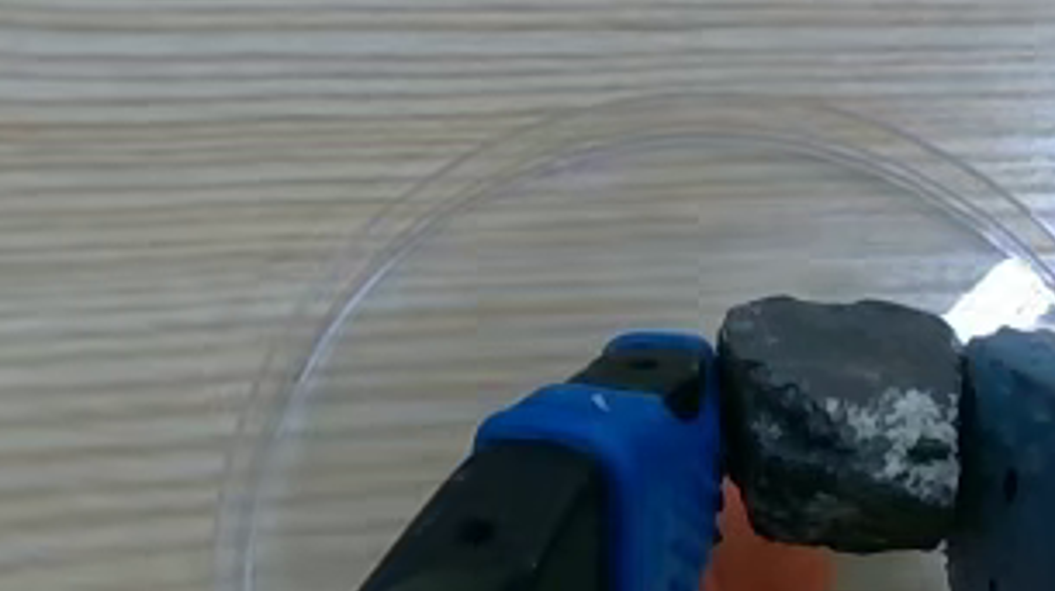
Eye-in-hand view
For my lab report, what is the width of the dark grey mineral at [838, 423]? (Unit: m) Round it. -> 0.02
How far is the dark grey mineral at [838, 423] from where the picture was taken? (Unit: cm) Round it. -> 13
